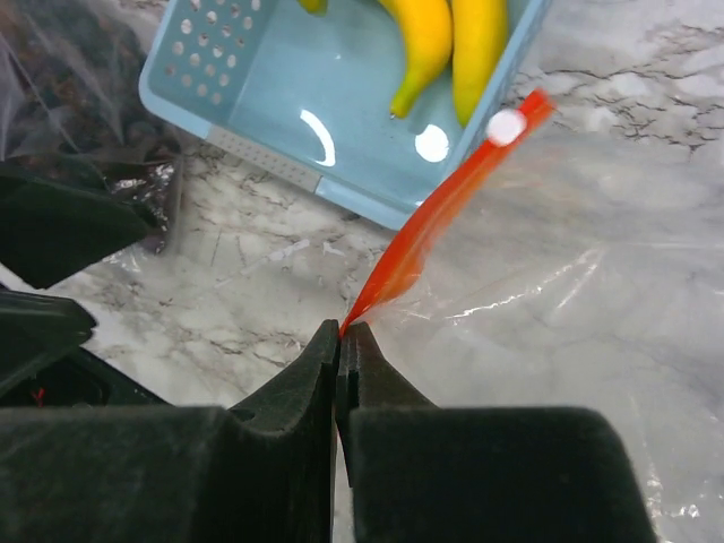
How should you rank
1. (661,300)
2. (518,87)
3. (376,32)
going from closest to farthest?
(661,300) → (518,87) → (376,32)

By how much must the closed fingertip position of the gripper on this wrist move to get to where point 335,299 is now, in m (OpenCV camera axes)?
(-0.014, 0.000, 0.177)

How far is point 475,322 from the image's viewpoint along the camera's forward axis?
0.30 m

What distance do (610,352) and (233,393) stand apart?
0.27m

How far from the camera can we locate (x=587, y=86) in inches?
10.88

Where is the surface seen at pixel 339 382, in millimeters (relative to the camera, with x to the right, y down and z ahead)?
(-5, 22, 91)

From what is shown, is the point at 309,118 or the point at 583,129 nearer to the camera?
the point at 583,129

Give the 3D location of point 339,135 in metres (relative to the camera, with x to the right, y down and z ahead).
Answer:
(-0.018, -0.100, 0.323)

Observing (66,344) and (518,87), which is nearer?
(66,344)

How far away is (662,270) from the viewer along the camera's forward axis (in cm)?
26.4

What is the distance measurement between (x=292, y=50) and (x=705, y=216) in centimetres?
29.9

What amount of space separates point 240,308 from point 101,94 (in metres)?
0.17

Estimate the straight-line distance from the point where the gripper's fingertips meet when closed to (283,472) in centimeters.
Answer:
10.0

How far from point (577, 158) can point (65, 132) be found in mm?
330

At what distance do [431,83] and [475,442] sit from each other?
308 mm

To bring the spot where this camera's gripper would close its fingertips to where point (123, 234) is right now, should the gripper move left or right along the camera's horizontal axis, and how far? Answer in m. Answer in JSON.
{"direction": "left", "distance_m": 0.094}

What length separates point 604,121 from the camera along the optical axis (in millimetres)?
274

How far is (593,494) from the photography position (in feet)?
0.10

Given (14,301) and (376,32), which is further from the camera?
(376,32)

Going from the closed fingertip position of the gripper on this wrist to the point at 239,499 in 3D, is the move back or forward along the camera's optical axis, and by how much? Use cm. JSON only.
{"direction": "back", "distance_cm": 11.4}

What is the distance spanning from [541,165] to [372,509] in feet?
0.95

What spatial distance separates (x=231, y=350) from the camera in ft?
1.16

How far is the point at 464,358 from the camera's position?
29.8 cm

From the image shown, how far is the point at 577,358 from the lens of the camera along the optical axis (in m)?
0.28

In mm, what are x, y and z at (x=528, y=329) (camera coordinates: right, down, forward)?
(106, 36, 286)

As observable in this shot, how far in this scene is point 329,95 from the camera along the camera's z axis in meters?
0.33

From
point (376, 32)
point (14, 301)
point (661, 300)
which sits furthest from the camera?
point (376, 32)
